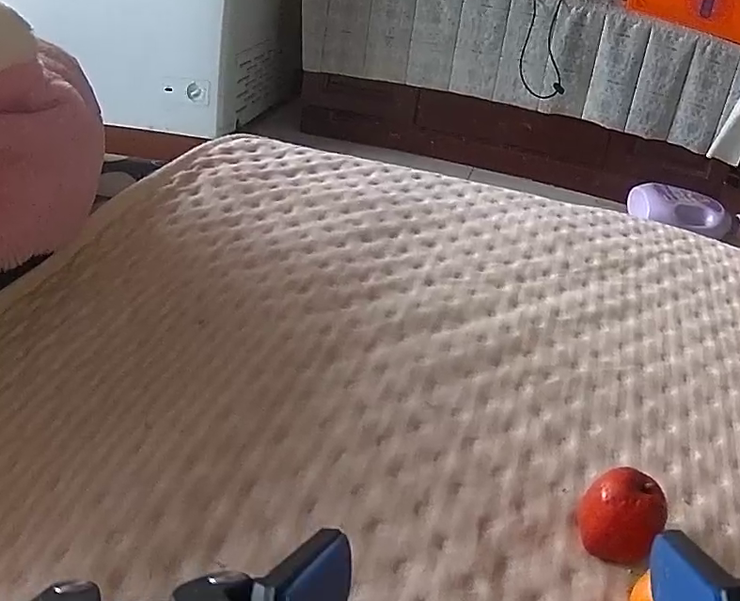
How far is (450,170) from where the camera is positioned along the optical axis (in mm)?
1793

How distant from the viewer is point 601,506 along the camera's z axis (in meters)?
0.24

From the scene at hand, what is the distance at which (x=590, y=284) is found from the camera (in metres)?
0.42

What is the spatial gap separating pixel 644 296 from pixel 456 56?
1423 mm

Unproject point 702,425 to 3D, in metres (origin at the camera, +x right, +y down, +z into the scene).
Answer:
(0.164, 0.060, 0.315)

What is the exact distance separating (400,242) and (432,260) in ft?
0.09

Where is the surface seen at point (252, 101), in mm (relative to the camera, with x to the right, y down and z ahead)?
(-342, -560, 1909)

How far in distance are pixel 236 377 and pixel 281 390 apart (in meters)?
0.02

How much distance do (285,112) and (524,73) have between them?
0.73 m

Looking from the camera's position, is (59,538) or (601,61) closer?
(59,538)

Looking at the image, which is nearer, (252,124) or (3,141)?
(3,141)

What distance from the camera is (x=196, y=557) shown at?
23.2 cm

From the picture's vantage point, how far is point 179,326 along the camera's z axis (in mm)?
346

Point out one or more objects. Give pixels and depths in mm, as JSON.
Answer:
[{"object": "red fruit", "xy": [621, 514], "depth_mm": 231}]

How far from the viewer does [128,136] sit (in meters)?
0.58

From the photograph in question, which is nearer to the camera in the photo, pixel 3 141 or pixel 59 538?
pixel 59 538

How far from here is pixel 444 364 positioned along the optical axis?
33.9 centimetres

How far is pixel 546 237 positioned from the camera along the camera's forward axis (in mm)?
469
